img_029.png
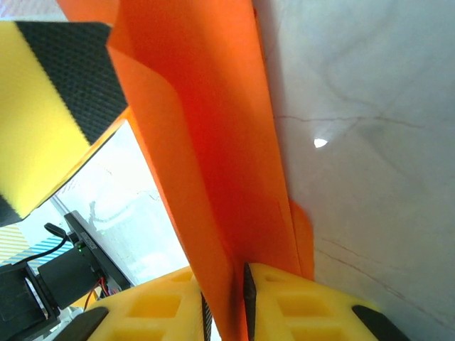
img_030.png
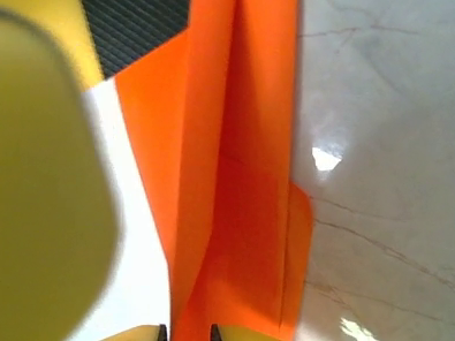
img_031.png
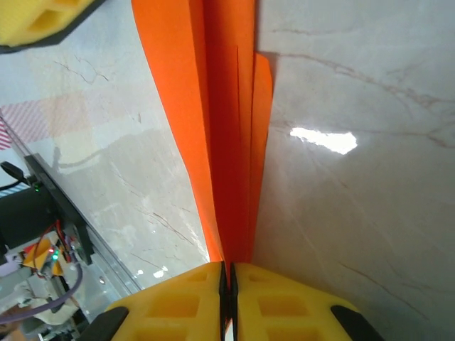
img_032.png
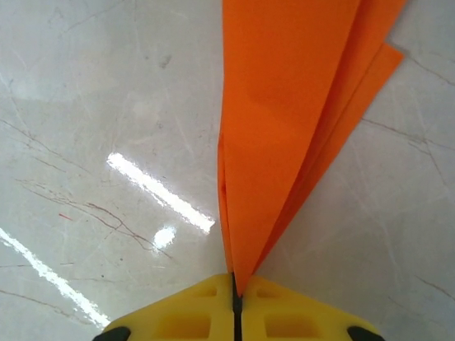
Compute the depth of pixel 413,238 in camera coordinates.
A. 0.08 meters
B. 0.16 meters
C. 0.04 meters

A

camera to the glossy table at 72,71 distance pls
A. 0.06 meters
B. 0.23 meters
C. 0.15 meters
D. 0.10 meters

D

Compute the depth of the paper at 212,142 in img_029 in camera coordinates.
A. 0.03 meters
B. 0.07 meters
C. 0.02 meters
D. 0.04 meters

B

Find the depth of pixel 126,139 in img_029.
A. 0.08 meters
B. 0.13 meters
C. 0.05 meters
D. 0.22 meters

B

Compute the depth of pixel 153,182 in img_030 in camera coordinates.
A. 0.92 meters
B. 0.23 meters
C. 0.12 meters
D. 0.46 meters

C

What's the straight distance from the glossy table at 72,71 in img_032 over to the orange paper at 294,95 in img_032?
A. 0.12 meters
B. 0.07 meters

B

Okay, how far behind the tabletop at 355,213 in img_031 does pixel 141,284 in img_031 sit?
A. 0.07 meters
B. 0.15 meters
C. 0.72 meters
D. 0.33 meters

B

